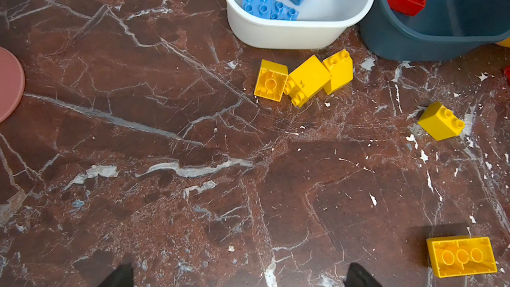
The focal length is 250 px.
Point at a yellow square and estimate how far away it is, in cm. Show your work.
Position in the image: (340, 65)
Opposite edges: (328, 58), (344, 85)
Apparent size = √((344 - 328)² + (85 - 58)²) = 31 px
True size ≈ 3.8 cm
Distance = focal length · true size / apparent size = 250 · 3.8 / 31 = 30.6 cm
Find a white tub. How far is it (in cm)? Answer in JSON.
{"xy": [337, 5], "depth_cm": 32.2}
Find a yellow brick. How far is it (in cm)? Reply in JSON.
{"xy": [438, 120], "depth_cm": 28.6}
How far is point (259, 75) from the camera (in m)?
0.28
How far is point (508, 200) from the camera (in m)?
0.30
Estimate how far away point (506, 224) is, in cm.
29.1
